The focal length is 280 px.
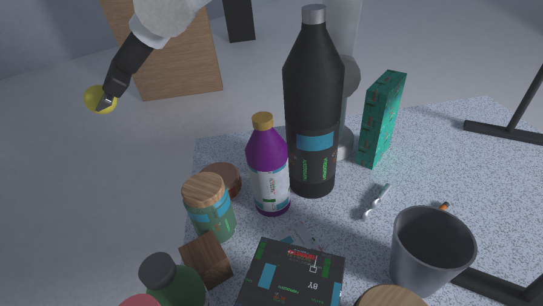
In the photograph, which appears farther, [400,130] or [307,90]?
[400,130]

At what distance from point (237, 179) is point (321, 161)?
0.535 ft

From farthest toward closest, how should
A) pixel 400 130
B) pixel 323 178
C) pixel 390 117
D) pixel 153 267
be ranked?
pixel 400 130 > pixel 390 117 > pixel 323 178 > pixel 153 267

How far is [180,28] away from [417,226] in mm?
441

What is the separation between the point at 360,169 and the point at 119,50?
489 mm

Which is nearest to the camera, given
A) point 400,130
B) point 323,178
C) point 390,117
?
point 323,178

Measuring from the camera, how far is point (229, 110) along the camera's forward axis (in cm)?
191.8

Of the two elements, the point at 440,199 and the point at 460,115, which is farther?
the point at 460,115

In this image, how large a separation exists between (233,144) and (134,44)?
28.6cm

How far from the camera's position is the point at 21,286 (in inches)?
42.43

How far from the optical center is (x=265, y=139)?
15.64 inches

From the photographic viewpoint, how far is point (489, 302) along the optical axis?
1.186 ft

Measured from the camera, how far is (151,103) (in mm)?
2089

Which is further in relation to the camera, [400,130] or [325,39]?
[400,130]

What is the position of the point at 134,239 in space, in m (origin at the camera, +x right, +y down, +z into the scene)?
(-0.585, 0.369, 1.195)

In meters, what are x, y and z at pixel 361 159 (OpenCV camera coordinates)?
(0.179, 0.013, 0.556)

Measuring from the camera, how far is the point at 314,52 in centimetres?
35.3

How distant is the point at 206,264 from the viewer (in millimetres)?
376

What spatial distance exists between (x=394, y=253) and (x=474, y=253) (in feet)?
0.273

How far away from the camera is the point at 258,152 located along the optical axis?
0.403m

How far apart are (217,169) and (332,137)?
0.234 meters

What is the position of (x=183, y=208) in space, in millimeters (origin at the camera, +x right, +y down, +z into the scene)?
(-408, 258, 1301)

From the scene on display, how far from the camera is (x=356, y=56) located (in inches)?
94.86
